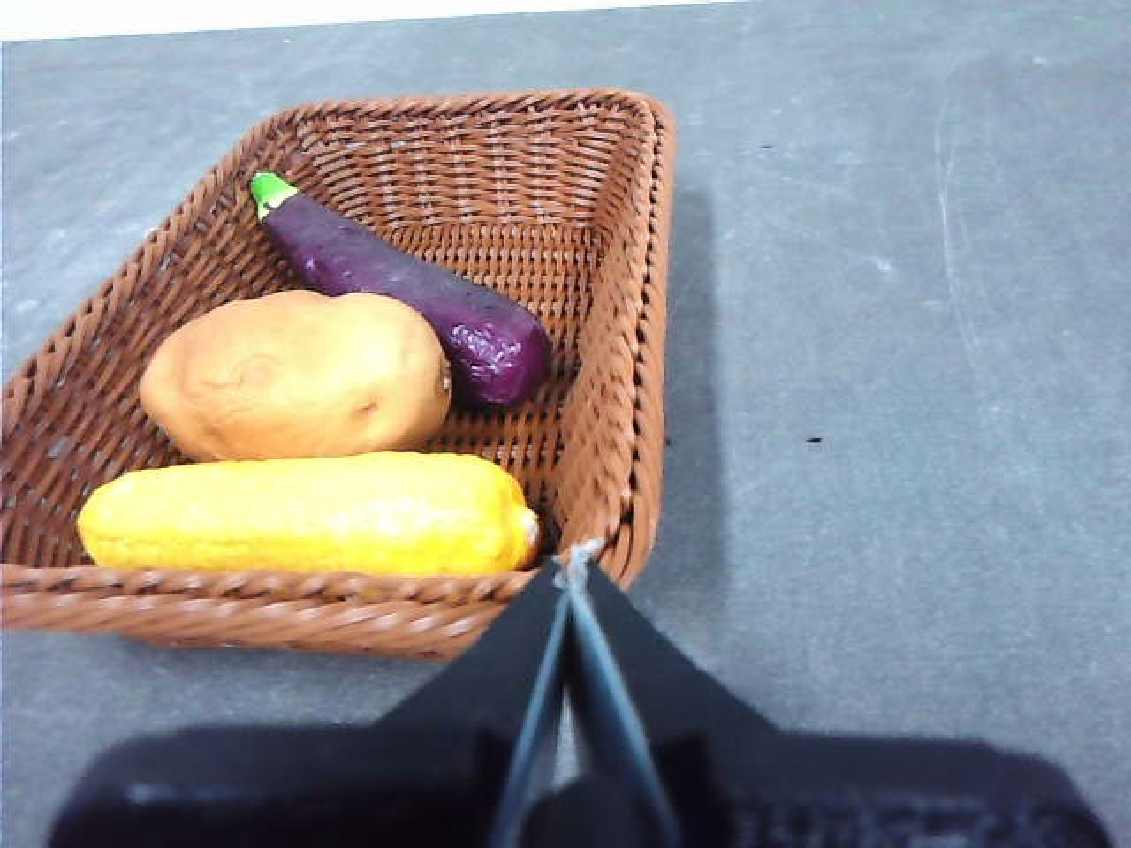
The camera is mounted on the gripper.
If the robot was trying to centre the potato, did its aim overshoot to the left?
no
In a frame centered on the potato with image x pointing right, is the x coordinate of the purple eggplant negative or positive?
positive
